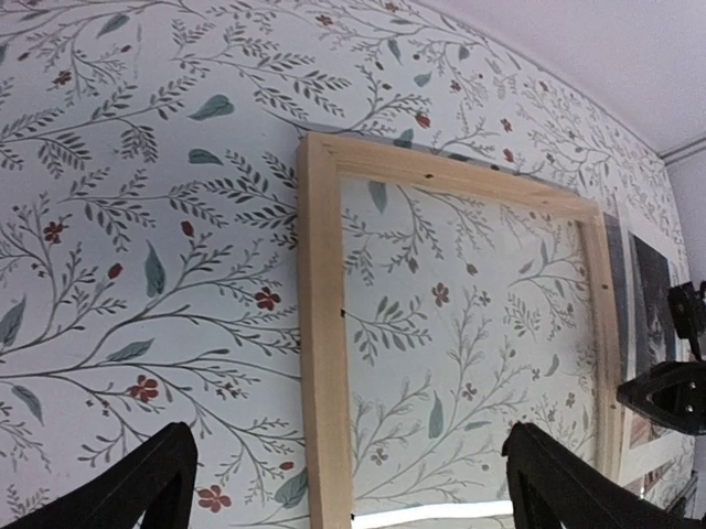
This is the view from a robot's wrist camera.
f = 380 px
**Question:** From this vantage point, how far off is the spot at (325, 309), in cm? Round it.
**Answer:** 21

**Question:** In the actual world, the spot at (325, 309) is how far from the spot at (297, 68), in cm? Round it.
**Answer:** 19

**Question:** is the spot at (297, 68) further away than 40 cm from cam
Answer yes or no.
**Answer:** No.

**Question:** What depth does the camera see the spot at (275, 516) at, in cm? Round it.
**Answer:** 19

